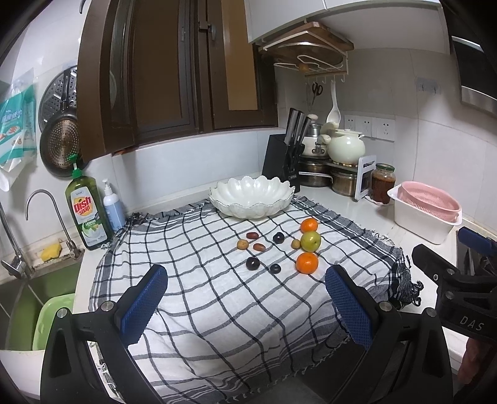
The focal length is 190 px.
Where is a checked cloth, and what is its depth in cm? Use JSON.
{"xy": [228, 330], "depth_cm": 25.5}
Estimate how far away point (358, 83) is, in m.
0.591
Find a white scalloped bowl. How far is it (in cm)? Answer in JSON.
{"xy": [247, 198], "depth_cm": 70.8}
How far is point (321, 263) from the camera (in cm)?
37.4
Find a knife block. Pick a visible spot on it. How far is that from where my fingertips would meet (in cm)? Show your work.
Where the fingertips would meet: pixel (246, 261), depth ≈ 13.1 cm
Knife block: pixel (278, 163), depth ≈ 69.7 cm
Forward = object depth - fingertip depth = 69.7 - 13.1 = 56.6 cm
Right of the fingertips ≈ 12.2 cm
Down from the fingertips ≈ -21.6 cm
Distance = √(forward² + right² + down²) = √(56.6² + 12.2² + (-21.6)²) = 61.8 cm
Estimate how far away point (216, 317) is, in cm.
27.8
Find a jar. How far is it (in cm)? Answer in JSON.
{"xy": [382, 177], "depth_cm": 57.2}
